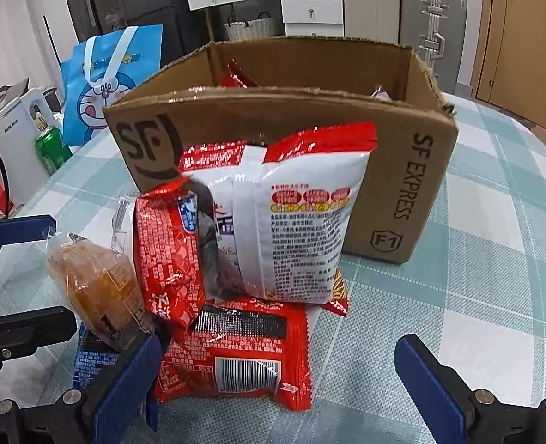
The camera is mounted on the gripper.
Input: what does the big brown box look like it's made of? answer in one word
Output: cardboard
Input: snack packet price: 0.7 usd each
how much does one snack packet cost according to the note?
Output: one snack packet costs 0.7 usd.
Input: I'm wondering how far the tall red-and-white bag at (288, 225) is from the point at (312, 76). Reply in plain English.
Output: The distance separating the point at (312, 76) and the tall red-and-white bag at (288, 225) is roughly 23.0 cm.
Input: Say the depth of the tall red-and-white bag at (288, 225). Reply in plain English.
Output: Relative to the camera, the tall red-and-white bag at (288, 225) sits at a depth of 13.1 cm.
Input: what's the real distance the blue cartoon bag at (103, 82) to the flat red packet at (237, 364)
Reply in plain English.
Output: The real-world distance between the blue cartoon bag at (103, 82) and the flat red packet at (237, 364) is approximately 71.1 cm.
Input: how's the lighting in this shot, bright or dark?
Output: bright and fairly even
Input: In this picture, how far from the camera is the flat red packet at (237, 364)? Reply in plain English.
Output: The depth of the flat red packet at (237, 364) is 13.0 cm.
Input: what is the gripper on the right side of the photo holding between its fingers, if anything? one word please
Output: nothing
